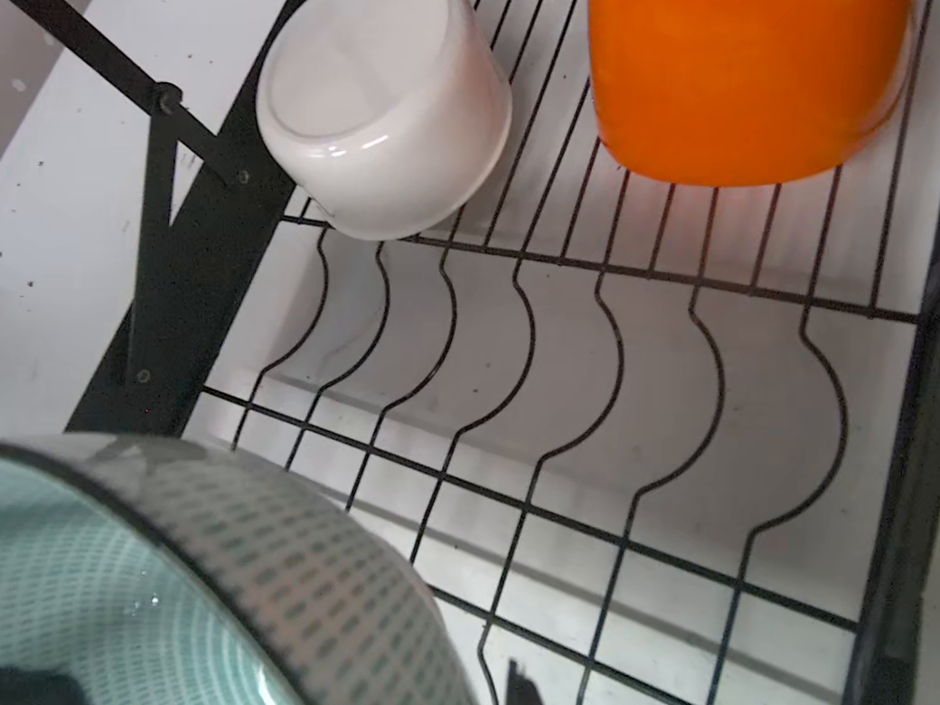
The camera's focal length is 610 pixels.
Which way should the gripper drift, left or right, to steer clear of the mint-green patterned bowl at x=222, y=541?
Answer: Right
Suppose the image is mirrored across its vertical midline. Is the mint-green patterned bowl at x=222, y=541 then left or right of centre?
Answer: Right
